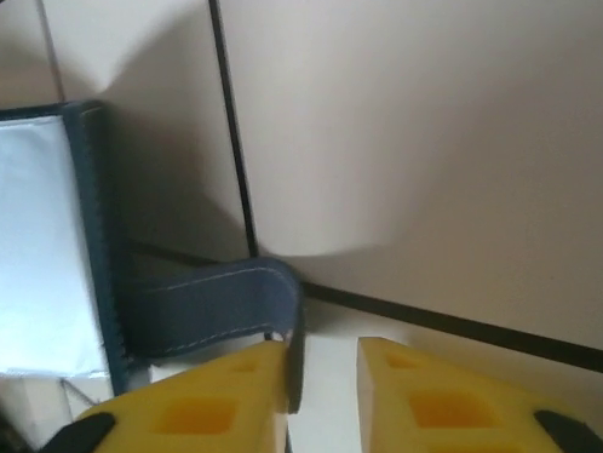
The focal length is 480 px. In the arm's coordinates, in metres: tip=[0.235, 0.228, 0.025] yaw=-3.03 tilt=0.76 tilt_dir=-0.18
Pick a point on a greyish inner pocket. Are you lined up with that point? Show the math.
Greyish inner pocket: at (10, 244)
Spot straight below the gripper: (370, 330)
Gap right in the image ≈ -0.123 m
Gap up in the image ≈ 0.000 m
Image right, in the arm's axes = (cos(yaw), sin(yaw)) = (cos(-3.03), sin(-3.03)) = (-0.994, -0.111)
Image up, in the arm's axes = (-sin(yaw), cos(yaw)) = (0.111, -0.994)
Move = gap right × image right + gap up × image up = -0.123 × (-0.994, -0.111) + 0.000 × (0.111, -0.994) = (0.122, 0.014) m
Goal = tip + move = (0.235, 0.228) + (0.122, 0.014) = (0.357, 0.242) m
Length of the move = √(0.122² + 0.014²) = 0.123 m
Lined up (within 0.02 m)? 0.123 ≥ 0.02, so no
